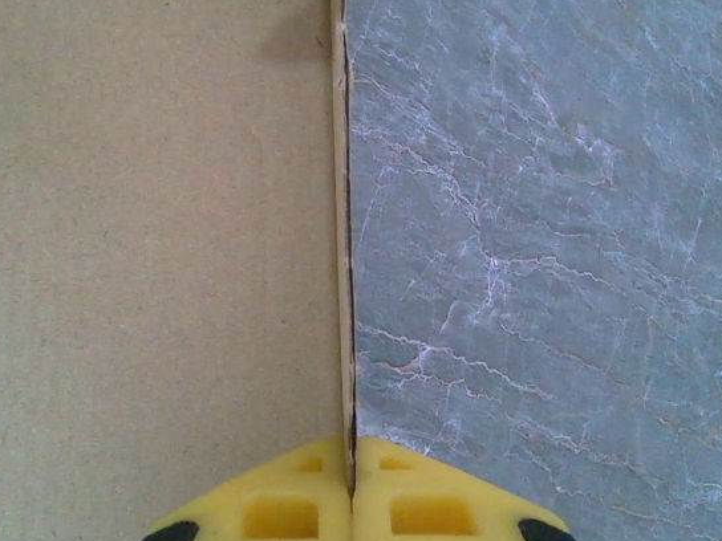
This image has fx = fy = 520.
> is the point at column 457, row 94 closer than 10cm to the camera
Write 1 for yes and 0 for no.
0
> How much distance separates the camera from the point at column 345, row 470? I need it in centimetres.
7.7cm
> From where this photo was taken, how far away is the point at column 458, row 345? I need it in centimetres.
18.0cm
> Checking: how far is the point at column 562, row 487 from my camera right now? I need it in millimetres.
192mm
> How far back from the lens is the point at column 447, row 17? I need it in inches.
7.9in
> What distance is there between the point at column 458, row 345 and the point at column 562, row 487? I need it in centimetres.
6.9cm
